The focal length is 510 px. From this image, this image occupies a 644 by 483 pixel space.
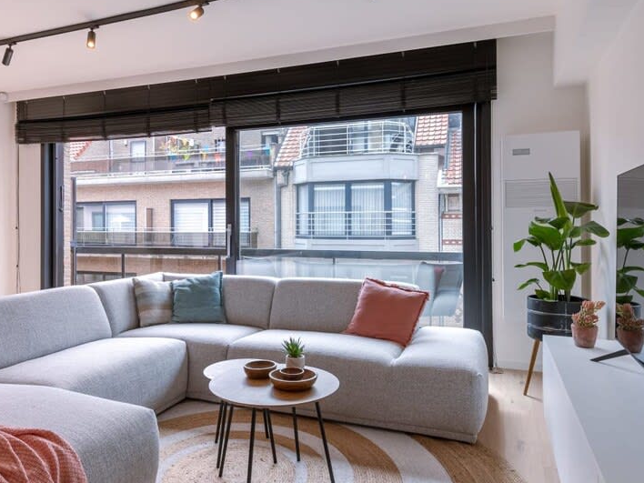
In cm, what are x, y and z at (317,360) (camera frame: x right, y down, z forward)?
(-3, 67, 293)

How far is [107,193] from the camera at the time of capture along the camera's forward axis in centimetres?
514

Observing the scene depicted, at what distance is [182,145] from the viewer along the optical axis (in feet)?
15.7

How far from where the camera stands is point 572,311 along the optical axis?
3.15 m

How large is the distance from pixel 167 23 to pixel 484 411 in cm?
312

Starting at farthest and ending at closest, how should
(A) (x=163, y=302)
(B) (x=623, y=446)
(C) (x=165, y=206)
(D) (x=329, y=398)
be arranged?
(C) (x=165, y=206)
(A) (x=163, y=302)
(D) (x=329, y=398)
(B) (x=623, y=446)

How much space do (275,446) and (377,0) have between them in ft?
8.66

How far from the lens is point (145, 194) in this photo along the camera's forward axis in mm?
4980

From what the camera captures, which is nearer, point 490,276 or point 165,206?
point 490,276

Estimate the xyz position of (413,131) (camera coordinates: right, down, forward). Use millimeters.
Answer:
(719, -887, 4132)

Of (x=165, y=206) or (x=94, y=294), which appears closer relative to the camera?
(x=94, y=294)

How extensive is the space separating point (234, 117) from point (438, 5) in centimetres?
196

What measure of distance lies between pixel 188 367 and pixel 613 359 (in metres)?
2.31

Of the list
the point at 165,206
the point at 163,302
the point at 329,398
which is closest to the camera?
the point at 329,398

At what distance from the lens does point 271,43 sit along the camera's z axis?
3.85m

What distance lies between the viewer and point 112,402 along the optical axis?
6.67ft

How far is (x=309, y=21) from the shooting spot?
3445mm

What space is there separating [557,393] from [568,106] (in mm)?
2340

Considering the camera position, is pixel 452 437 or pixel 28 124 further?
pixel 28 124

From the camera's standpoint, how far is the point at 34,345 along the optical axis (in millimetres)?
2751

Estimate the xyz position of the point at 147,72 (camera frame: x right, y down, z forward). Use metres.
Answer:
(-1.62, -1.56, 4.57)

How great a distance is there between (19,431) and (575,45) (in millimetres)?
3163

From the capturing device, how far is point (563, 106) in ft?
12.3
